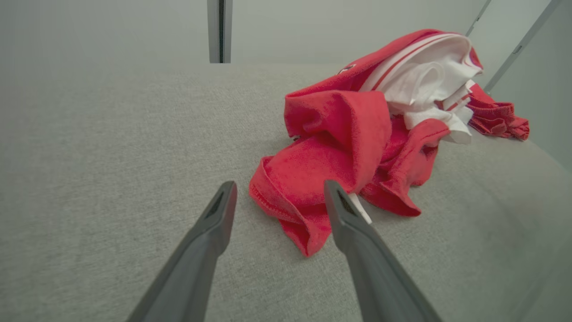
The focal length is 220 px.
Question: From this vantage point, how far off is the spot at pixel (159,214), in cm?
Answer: 15.4 cm

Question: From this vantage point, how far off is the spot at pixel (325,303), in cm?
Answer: 14.3 cm

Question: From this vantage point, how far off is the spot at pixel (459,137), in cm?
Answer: 21.2 cm

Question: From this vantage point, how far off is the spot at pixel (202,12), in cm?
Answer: 55.8 cm

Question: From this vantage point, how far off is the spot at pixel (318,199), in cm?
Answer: 15.2 cm

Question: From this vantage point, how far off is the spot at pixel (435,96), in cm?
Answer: 20.6 cm

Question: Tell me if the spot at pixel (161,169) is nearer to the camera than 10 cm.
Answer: No

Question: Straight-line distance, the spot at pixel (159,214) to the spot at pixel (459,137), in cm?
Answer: 27.6 cm

